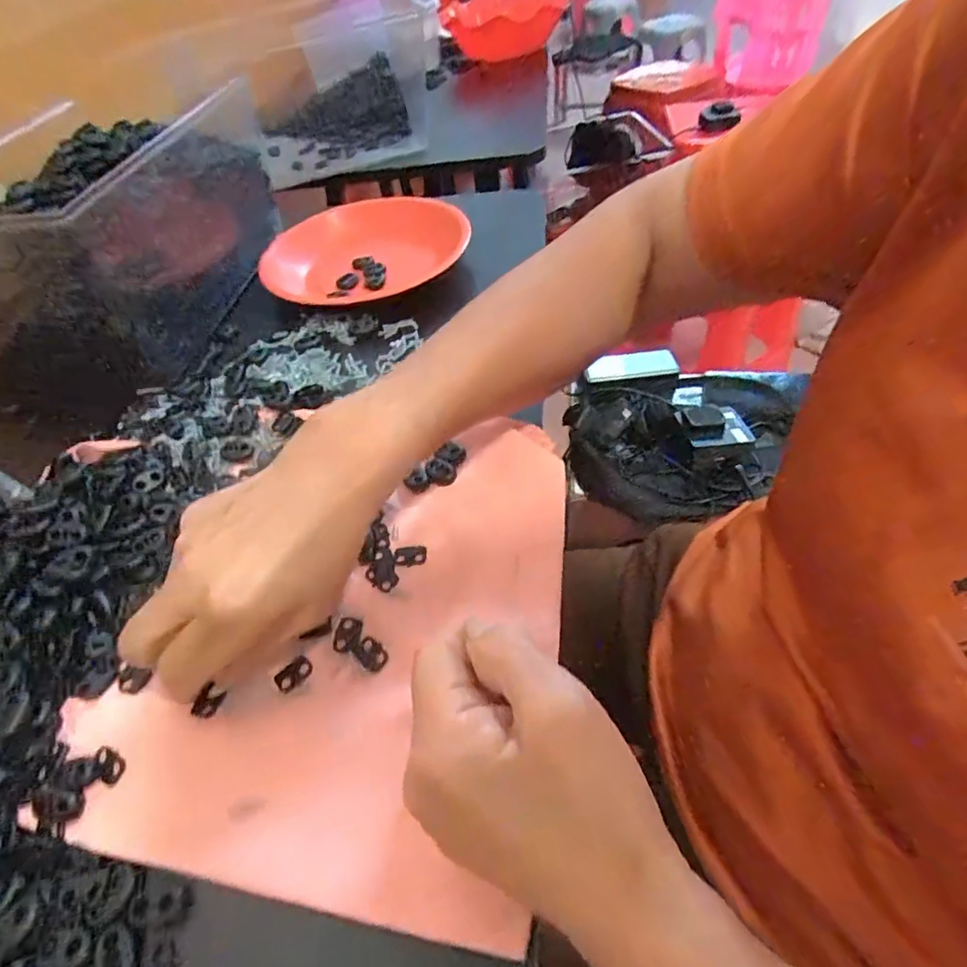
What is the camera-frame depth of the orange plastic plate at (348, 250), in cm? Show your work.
Opposite edges: (258, 273), (471, 229)
Actual size across the view ~ 20.6 cm
Size in pixels = sqrt((471 - 258)**2 + (273 - 229)**2) = 217 px
Focal length ~ 560 px
Depth = focal length * actual size / size in pixels = 560 * 20.6 / 217 = 53.2 cm
